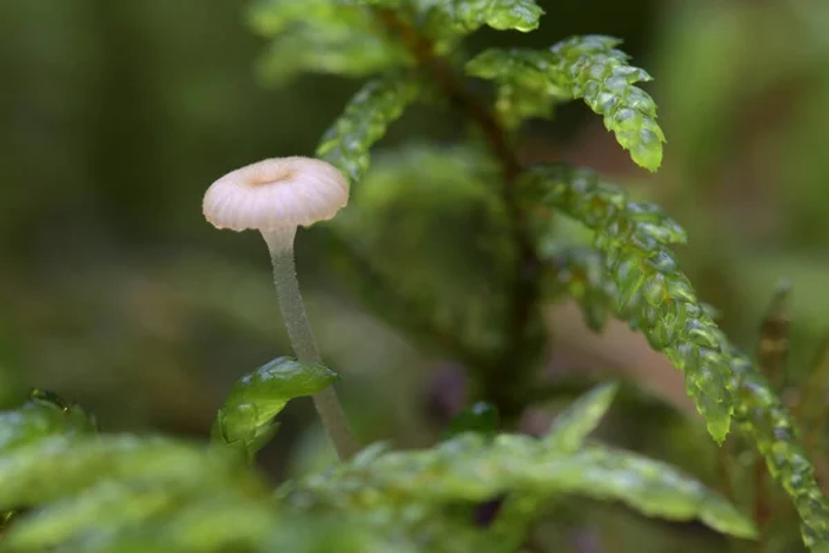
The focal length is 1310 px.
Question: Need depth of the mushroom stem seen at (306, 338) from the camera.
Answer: I'd say 65 mm.

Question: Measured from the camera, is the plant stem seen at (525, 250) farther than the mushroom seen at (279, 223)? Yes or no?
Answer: Yes.

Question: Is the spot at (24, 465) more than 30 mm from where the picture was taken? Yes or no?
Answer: Yes.

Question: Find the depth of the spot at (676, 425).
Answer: About 81 mm from the camera.

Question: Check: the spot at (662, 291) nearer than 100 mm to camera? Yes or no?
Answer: Yes.

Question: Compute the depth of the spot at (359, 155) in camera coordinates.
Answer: About 69 mm.

